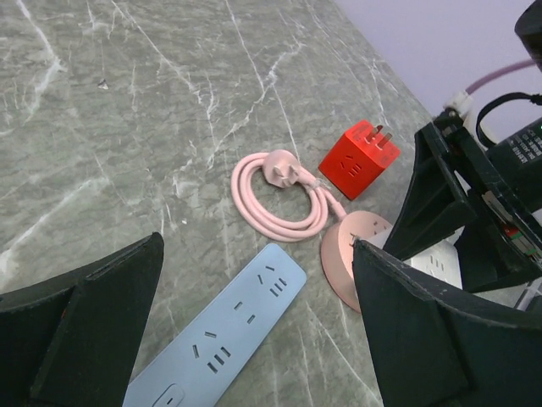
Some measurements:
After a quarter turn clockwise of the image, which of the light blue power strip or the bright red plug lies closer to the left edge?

the light blue power strip

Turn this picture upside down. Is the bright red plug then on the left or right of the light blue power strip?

left

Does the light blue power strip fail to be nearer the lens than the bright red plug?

no

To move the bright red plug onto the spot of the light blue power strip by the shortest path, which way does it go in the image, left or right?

left

